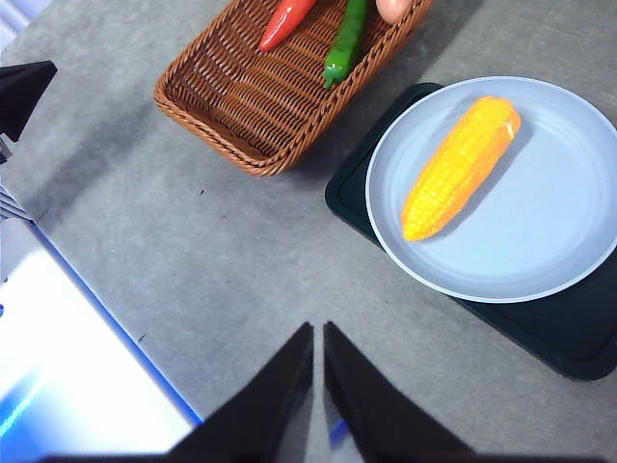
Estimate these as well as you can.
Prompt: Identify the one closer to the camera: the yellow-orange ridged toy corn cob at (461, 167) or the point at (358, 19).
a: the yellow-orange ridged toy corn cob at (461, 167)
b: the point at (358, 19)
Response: a

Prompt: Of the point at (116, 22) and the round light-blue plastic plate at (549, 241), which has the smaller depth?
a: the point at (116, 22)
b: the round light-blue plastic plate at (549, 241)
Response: b

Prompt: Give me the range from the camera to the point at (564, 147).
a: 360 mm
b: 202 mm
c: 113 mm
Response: a

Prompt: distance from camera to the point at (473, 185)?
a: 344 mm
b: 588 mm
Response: a

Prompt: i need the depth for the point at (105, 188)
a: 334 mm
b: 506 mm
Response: b

